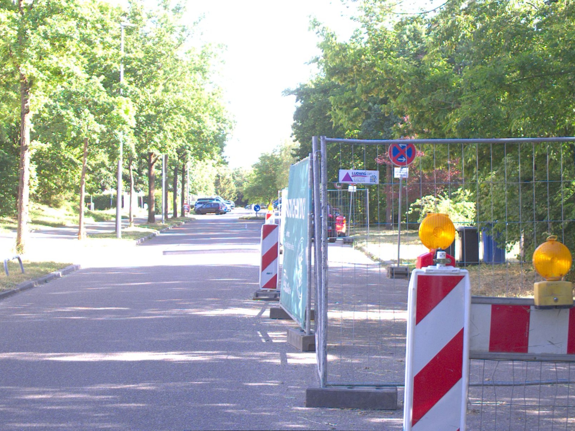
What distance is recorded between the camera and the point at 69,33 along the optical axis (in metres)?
28.7

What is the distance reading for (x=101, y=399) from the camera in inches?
378

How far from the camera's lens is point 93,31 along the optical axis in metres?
29.4

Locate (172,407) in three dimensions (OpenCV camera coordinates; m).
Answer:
(-0.85, 1.41, 9.10)

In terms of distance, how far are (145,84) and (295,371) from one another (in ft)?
115

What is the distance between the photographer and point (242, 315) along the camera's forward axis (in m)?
16.5

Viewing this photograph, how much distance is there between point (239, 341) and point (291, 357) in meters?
1.43

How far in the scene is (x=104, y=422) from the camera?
338 inches

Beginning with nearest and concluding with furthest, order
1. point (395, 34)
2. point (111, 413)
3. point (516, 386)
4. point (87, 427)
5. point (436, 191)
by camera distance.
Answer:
point (87, 427) < point (111, 413) < point (516, 386) < point (436, 191) < point (395, 34)

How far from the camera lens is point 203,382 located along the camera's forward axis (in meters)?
10.5

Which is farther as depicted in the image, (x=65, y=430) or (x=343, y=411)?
(x=343, y=411)

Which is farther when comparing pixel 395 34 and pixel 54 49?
pixel 395 34

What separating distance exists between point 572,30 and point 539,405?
27.0 feet

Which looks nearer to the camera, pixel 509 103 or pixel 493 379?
pixel 493 379

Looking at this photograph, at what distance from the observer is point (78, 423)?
28.3 ft

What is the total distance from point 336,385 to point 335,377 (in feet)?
5.38

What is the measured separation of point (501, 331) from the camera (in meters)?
6.14

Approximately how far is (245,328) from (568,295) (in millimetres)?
5354

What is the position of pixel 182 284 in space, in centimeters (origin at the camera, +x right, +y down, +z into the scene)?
(-196, 127, 2288)

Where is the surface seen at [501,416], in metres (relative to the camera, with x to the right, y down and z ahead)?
(1.57, 1.47, 9.08)

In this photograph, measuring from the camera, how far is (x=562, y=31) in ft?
54.6

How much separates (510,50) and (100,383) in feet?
31.9

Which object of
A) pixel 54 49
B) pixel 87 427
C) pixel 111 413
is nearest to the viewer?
pixel 87 427
